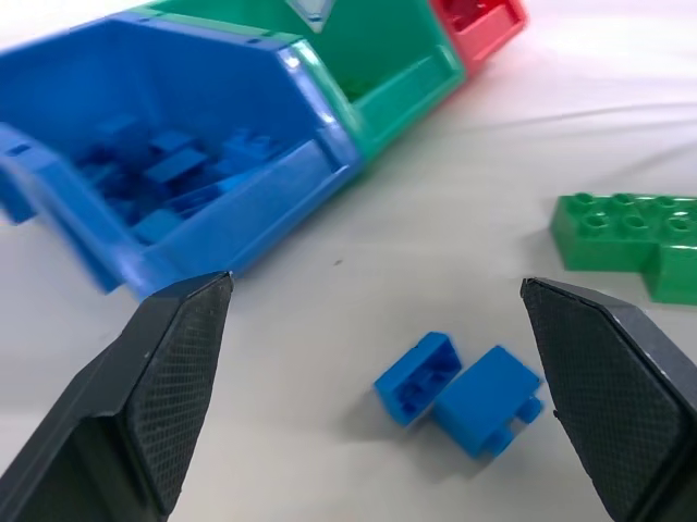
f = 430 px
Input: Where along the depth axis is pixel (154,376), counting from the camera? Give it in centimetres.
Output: 6.3 cm
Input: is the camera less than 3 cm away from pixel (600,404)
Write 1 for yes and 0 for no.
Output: 0
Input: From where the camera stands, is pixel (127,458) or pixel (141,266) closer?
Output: pixel (127,458)
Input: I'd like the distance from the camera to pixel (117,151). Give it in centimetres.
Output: 25.3 cm
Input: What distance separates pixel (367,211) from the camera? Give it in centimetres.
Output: 22.9 cm
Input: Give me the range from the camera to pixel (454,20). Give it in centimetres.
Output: 28.5 cm
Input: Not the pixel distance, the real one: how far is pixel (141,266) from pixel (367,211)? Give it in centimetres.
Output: 11.9 cm
